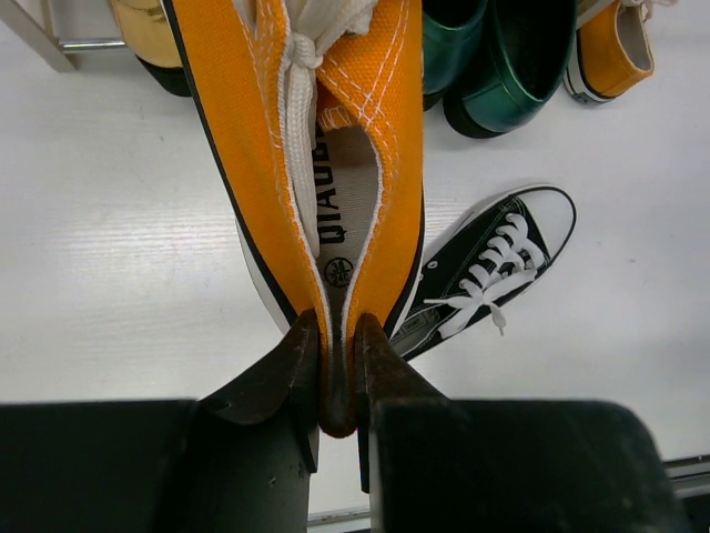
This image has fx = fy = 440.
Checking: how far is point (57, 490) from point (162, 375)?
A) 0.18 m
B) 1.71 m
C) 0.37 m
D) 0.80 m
C)
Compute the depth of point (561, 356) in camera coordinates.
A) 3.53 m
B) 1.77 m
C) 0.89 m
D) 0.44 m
D)
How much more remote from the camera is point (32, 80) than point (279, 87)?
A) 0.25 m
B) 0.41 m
A)
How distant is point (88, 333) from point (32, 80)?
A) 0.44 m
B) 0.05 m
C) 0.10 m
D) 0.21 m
D)
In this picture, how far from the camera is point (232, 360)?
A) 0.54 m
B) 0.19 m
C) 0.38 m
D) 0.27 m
C)
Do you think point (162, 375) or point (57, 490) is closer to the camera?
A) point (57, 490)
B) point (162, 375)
A)
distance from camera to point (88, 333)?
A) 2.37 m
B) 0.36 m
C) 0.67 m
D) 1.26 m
B)
